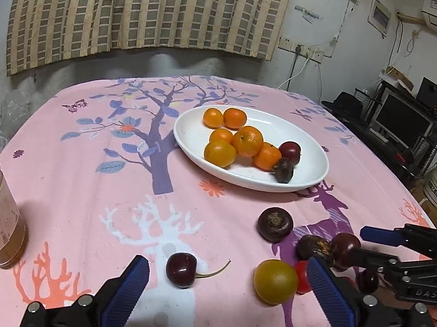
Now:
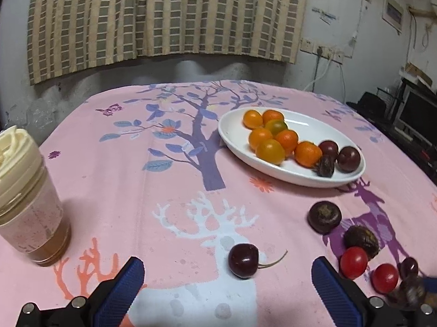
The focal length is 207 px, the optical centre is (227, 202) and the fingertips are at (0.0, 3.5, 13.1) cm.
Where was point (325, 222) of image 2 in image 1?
[274, 231]
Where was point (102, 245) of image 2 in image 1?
[52, 250]
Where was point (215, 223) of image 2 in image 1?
[158, 229]
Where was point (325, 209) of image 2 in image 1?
[275, 217]
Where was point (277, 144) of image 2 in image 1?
[228, 147]
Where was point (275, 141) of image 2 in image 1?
[226, 144]
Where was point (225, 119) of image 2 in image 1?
[182, 117]
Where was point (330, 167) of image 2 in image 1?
[289, 170]
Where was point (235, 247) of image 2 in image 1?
[172, 256]
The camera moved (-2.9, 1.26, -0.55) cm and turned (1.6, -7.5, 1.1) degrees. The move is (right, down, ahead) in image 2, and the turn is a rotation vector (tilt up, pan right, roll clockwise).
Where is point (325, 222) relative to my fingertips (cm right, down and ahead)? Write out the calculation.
Match in image 1: (274, 231)
Lens distortion: too large to triangulate
Estimated depth ≈ 20.0 cm
Right of the camera ≈ 10.3 cm
Down from the camera ≈ 2.1 cm
From the fingertips = (right, down, depth) − fingertips = (10.3, 2.1, 20.0) − (0.0, 3.5, 13.1) = (10.3, -1.4, 6.9) cm
Between the fingers? no
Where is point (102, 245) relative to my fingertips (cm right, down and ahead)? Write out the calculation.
Match in image 1: (52, 250)
Lens distortion: too large to triangulate
Estimated depth ≈ 16.8 cm
Right of the camera ≈ -11.9 cm
Down from the camera ≈ 4.2 cm
From the fingertips = (right, down, depth) − fingertips = (-11.9, 4.2, 16.8) − (0.0, 3.5, 13.1) = (-11.9, 0.7, 3.7) cm
Between the fingers? no
